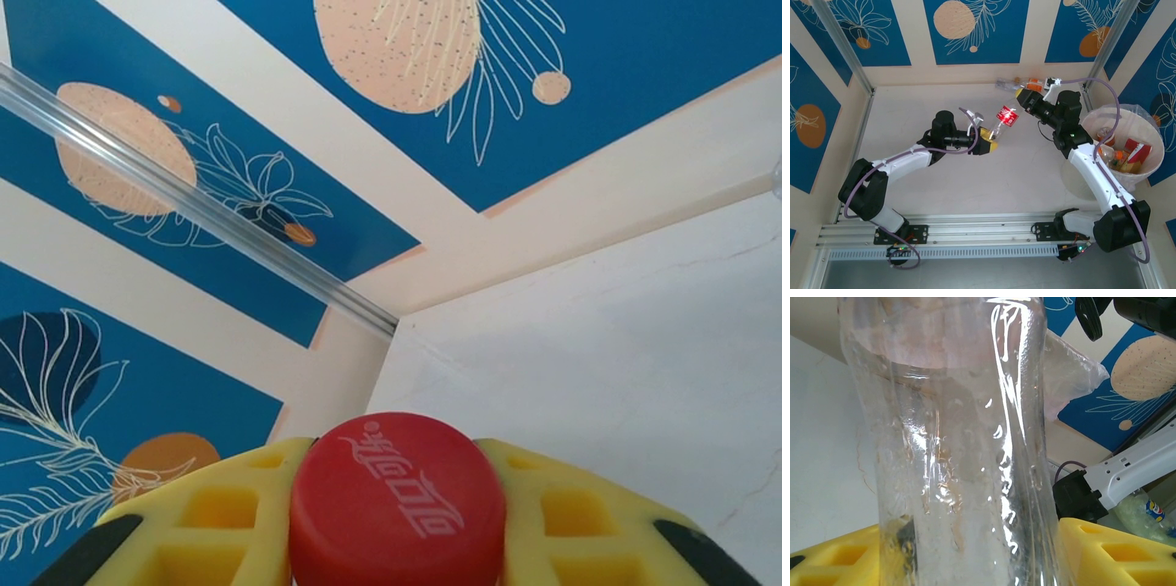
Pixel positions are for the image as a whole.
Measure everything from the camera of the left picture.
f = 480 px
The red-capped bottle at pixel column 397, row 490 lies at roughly 0.069m from the camera.
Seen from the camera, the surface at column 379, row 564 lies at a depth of 0.060m.
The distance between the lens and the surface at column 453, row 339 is 0.759m.
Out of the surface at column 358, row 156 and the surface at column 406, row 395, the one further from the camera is the surface at column 406, row 395.
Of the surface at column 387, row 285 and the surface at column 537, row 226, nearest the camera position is the surface at column 537, row 226.
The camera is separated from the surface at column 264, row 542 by 0.064m.
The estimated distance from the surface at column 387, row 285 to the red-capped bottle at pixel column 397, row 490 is 0.816m.
